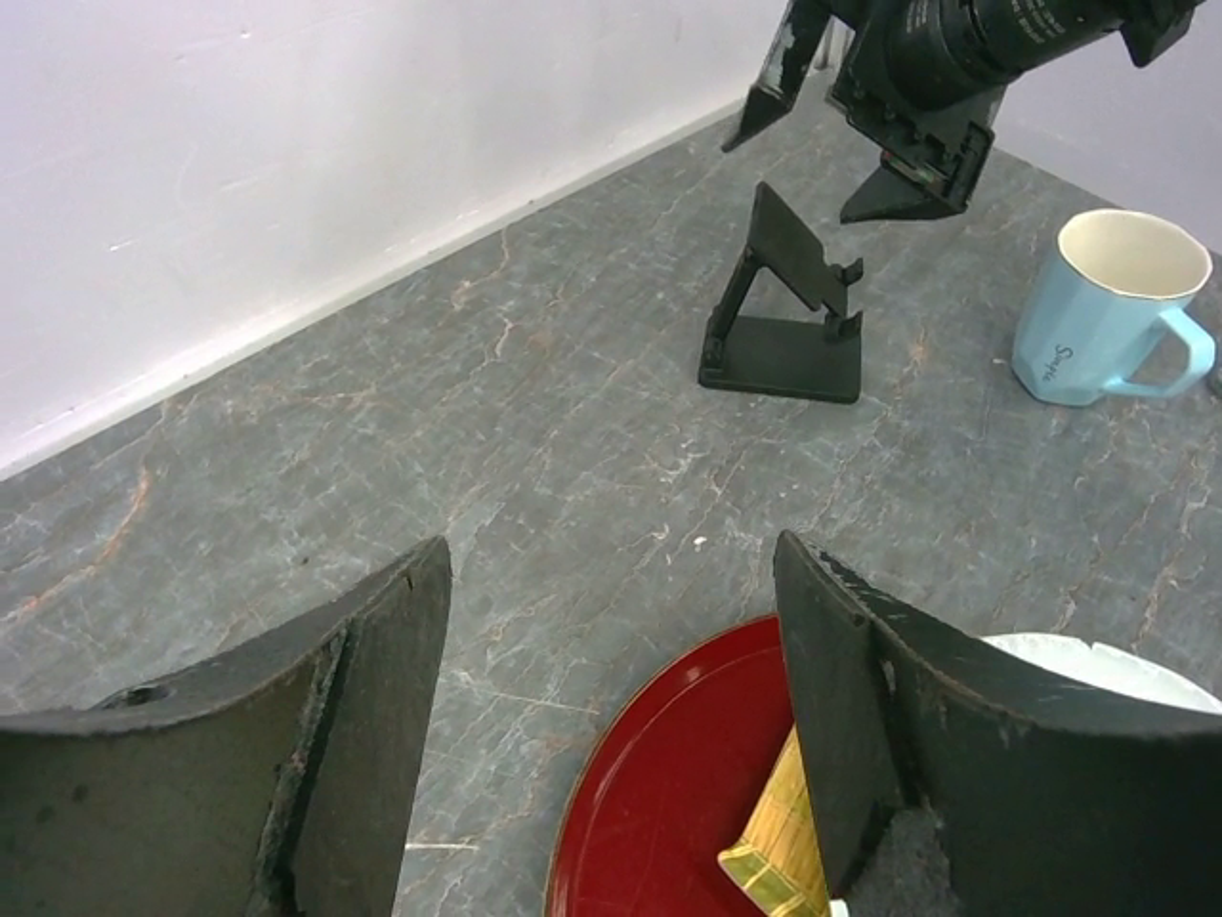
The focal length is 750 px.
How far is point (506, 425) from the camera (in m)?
0.53
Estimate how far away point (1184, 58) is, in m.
0.58
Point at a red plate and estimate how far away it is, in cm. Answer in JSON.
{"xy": [673, 782], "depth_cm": 37.7}
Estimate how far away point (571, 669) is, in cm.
42.2
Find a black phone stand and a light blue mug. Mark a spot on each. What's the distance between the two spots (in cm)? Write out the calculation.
Black phone stand: at (783, 358), depth ≈ 54.4 cm
Light blue mug: at (1114, 291), depth ≈ 42.1 cm
Gap across the image ≈ 16.4 cm
Depth gap = 54.4 − 42.1 = 12.3 cm
Distance = √(gap across the image² + depth gap²) = √(16.4² + 12.3²) = 20.5 cm
